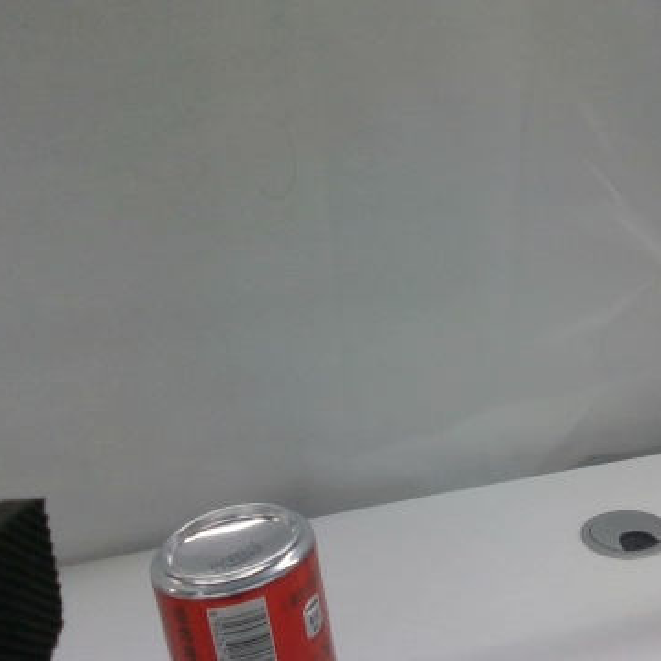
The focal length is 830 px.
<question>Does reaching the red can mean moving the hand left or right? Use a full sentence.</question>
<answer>For alignment with the red can, the direction of travel is left.</answer>
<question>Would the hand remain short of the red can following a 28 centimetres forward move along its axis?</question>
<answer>No</answer>
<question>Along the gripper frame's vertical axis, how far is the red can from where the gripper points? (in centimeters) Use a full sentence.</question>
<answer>Relative to where the jaws point in the wrist view, the red can is 9.5 centimetres down.</answer>
